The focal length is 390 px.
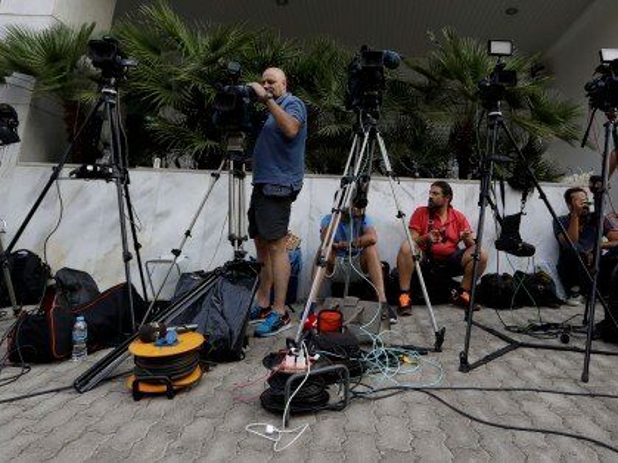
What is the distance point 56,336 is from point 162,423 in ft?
3.90

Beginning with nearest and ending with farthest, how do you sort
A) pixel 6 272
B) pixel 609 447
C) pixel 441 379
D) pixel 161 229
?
pixel 609 447 → pixel 441 379 → pixel 6 272 → pixel 161 229

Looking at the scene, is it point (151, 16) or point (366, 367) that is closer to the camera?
point (366, 367)

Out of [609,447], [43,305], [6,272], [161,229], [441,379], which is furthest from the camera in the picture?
[161,229]

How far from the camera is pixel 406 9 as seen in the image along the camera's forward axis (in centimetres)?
619

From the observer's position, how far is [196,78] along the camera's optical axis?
4.43m

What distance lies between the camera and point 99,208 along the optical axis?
4377mm

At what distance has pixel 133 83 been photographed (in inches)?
177

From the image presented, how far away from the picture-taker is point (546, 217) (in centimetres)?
419

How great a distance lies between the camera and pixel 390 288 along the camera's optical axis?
12.4 feet

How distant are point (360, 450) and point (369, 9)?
675 centimetres

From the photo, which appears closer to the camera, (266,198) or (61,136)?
(266,198)

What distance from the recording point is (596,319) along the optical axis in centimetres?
312

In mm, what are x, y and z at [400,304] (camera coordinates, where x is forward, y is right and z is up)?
(3431, 845, -662)

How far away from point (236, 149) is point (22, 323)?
1.70 m

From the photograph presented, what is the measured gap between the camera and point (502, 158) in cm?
209

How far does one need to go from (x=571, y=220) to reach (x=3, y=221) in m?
5.87

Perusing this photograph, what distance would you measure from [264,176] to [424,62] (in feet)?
11.3

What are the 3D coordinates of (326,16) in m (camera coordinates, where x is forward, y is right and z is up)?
(6.70, 0.34, 3.71)

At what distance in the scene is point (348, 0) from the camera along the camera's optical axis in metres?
6.18

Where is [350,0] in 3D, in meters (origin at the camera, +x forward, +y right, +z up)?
(6.18, 0.70, 3.71)

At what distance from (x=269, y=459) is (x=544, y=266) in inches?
156

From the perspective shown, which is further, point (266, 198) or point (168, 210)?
point (168, 210)
